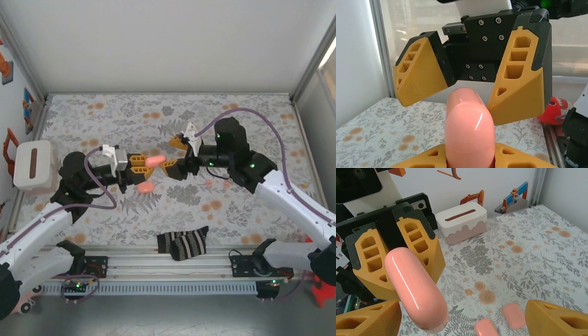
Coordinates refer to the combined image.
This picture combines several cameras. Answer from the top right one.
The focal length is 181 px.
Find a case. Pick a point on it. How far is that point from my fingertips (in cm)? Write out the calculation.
Where the fingertips would meet: at (470, 154), depth ≈ 9.3 cm
Case: at (469, 147), depth ≈ 6.8 cm
Ahead = object depth - fingertip depth = 6.8 - 9.3 = -2.5 cm
Right of the fingertips ≈ -0.1 cm
Down from the fingertips ≈ -1.2 cm
Straight-line distance = √(ahead² + right² + down²) = √((-2.5)² + (-0.1)² + (-1.2)²) = 2.8 cm
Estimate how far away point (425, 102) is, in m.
0.816
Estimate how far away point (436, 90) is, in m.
0.181
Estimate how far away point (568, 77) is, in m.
0.735
